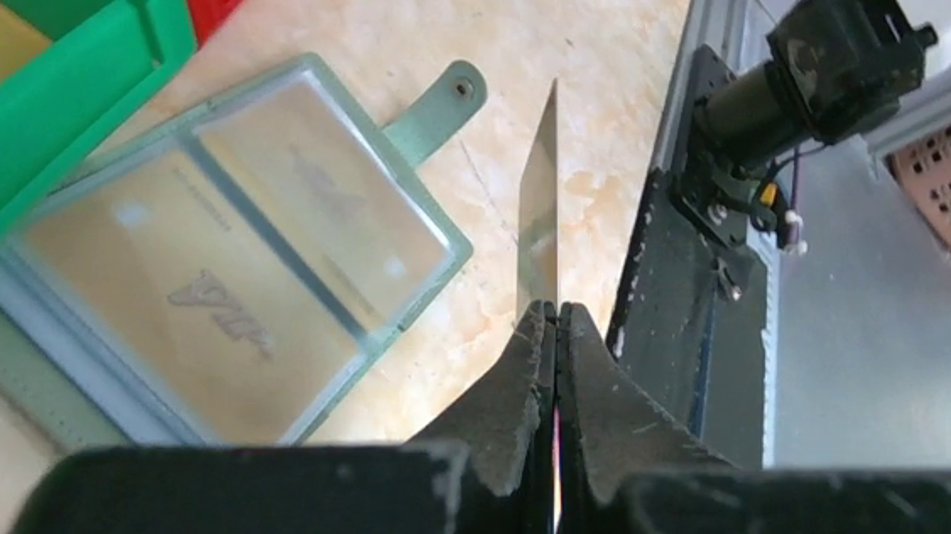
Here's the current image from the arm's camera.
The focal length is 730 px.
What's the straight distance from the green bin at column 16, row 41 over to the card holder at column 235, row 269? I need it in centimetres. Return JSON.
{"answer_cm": 9.0}
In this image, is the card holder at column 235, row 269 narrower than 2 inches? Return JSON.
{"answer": false}
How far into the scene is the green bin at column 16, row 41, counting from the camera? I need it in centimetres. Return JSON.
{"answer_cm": 20.9}
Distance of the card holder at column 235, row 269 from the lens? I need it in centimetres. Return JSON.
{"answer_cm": 22.5}
